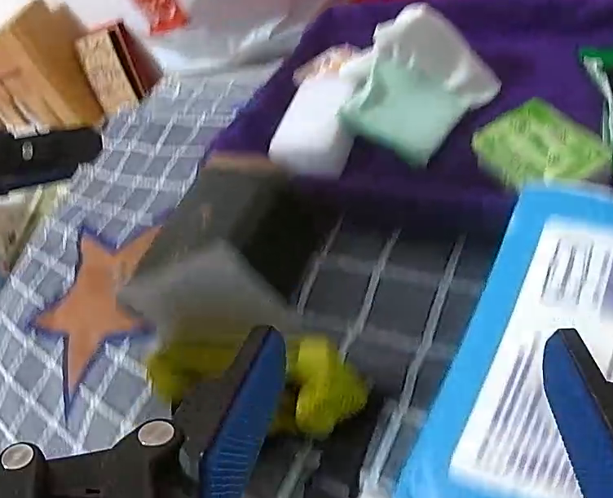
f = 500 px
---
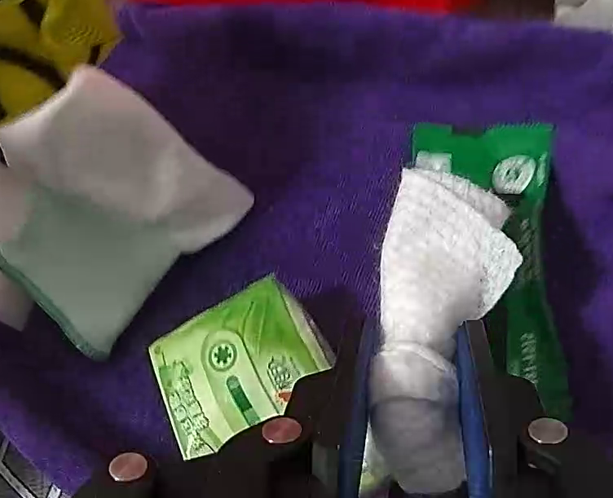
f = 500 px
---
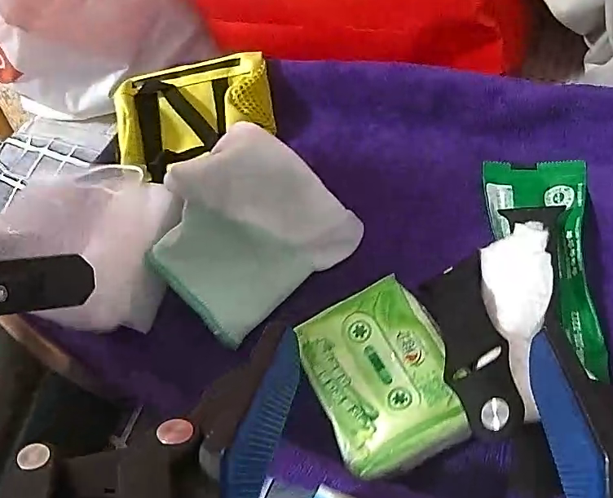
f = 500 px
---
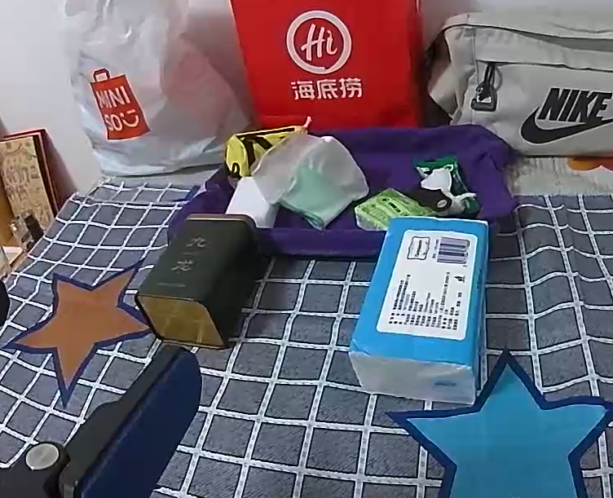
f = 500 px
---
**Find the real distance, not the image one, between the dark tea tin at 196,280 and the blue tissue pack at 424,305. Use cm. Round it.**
19

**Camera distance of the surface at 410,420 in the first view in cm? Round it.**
24

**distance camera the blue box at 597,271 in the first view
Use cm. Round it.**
17

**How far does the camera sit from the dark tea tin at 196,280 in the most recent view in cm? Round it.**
43

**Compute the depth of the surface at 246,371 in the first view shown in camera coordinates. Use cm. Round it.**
10

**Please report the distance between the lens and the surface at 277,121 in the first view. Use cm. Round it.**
38

